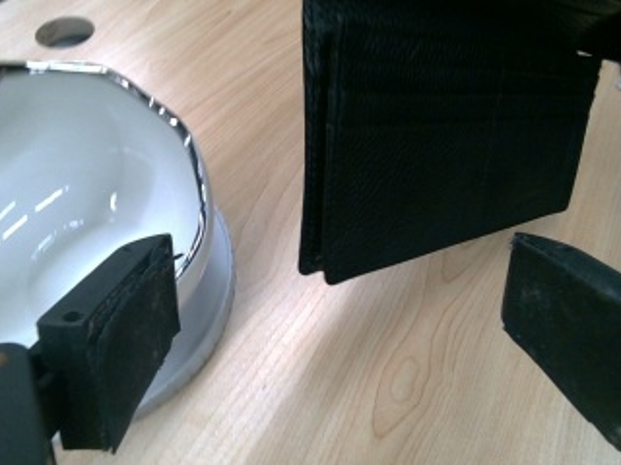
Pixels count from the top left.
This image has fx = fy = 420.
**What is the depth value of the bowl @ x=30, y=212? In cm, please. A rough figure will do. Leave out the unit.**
21

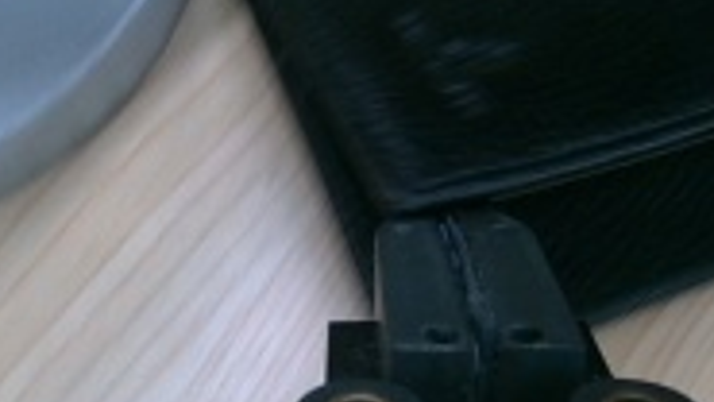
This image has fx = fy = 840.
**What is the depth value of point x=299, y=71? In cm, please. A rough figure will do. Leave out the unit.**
14

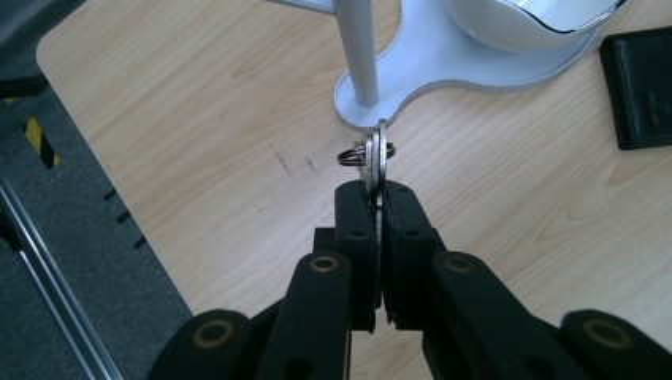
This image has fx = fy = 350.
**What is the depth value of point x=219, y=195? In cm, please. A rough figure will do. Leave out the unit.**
32

